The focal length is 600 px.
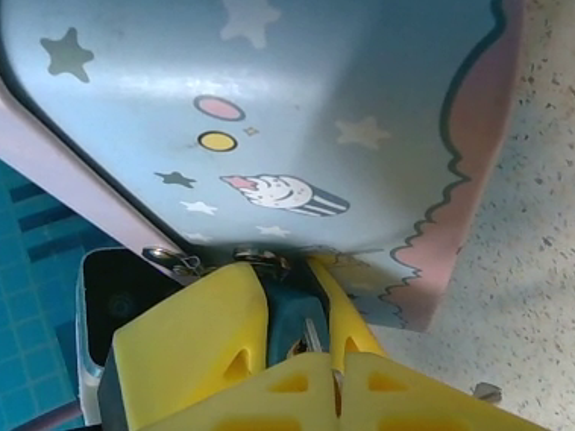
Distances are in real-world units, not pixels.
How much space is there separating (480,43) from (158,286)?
16.7cm

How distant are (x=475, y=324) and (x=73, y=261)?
61.7 cm

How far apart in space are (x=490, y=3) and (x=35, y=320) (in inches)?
31.92

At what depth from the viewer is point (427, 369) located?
0.420 m

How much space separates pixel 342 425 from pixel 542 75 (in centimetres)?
17.0

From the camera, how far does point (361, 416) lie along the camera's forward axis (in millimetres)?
72

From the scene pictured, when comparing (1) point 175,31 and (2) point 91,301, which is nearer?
(1) point 175,31

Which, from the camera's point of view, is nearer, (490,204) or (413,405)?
(413,405)

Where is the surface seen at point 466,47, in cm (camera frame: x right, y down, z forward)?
(2.0, -1.9, 6.4)

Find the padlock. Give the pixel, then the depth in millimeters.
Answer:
(289, 319), 118 millimeters

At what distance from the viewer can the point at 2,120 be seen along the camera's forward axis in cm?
8.4

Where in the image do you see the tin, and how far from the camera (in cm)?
[254,38], 6.8 cm

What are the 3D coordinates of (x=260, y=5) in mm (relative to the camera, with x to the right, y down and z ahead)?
(-3, -24, 67)

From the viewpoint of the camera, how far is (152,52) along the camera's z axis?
0.233 feet

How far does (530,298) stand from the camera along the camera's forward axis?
0.853ft

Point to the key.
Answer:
(314,334)

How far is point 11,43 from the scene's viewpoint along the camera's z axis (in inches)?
2.93

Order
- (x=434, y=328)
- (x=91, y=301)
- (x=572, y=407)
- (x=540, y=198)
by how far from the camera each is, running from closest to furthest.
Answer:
(x=91, y=301) → (x=540, y=198) → (x=572, y=407) → (x=434, y=328)

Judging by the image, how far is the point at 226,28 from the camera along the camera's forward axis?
0.068 meters

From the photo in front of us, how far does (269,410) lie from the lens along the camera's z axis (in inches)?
2.97
